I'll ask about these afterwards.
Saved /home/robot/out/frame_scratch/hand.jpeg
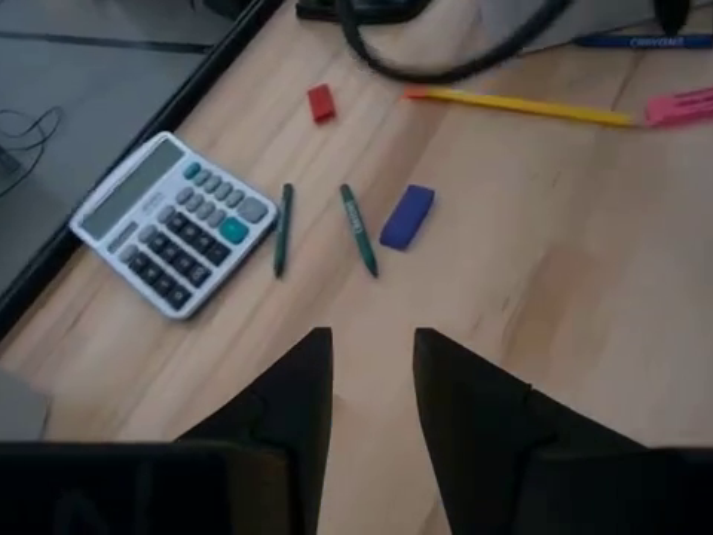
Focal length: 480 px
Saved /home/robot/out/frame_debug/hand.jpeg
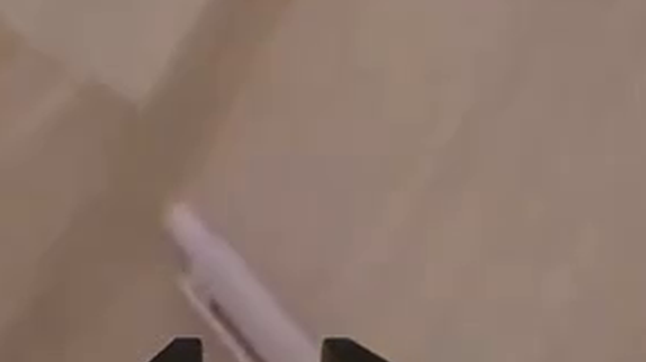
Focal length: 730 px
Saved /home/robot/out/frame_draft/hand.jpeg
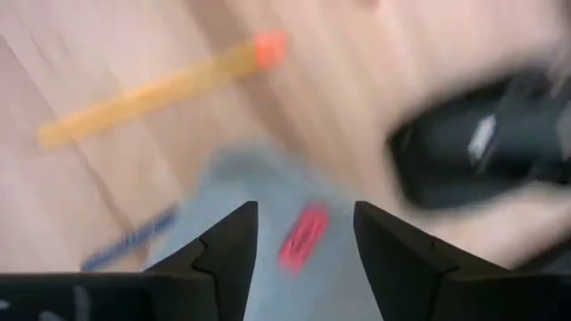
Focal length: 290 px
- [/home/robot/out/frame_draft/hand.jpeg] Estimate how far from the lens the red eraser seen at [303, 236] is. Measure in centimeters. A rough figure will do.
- 23 cm
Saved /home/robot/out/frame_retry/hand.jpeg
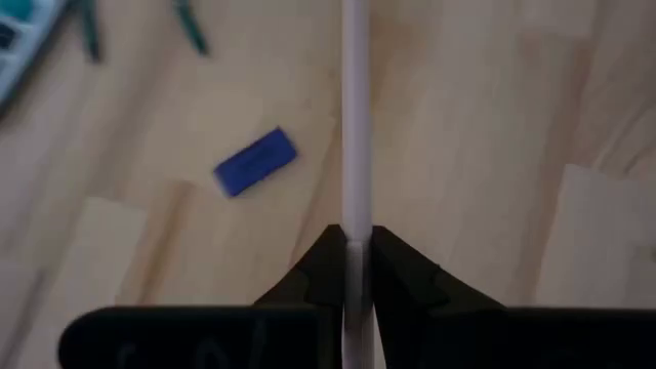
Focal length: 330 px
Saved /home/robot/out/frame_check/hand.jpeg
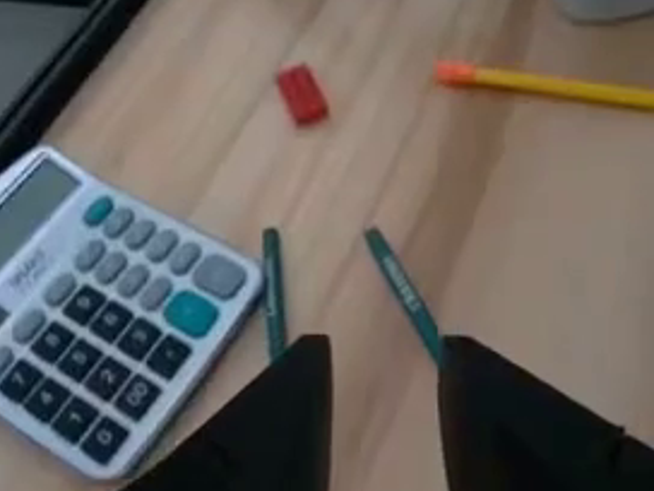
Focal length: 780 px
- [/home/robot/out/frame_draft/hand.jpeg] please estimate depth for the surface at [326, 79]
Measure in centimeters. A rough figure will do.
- 22 cm
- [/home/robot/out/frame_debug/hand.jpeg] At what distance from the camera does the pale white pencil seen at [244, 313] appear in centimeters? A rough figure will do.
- 14 cm
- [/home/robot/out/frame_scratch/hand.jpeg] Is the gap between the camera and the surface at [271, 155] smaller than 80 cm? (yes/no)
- yes
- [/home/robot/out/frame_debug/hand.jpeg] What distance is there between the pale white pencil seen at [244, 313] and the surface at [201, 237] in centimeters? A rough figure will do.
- 2 cm
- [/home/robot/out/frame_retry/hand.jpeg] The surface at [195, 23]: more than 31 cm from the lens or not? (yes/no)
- no
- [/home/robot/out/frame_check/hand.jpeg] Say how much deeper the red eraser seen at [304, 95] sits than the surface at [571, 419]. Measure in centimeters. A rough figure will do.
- 35 cm
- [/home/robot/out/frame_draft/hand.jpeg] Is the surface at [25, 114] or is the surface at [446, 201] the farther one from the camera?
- the surface at [446, 201]
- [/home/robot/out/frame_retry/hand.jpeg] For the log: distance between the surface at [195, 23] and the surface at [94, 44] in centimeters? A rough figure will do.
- 7 cm
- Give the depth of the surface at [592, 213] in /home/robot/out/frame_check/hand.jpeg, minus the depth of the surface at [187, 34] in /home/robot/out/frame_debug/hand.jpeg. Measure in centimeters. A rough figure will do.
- 19 cm
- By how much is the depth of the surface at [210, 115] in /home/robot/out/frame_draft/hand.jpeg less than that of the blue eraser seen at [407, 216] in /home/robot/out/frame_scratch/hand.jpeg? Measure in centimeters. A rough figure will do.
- 13 cm
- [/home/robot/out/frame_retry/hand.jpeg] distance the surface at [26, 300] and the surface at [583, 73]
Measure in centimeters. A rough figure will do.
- 37 cm
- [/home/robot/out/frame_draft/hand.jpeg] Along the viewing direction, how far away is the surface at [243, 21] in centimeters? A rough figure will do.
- 21 cm
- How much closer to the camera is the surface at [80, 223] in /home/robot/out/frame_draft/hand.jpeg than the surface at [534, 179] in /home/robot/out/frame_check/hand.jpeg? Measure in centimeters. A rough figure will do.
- 16 cm
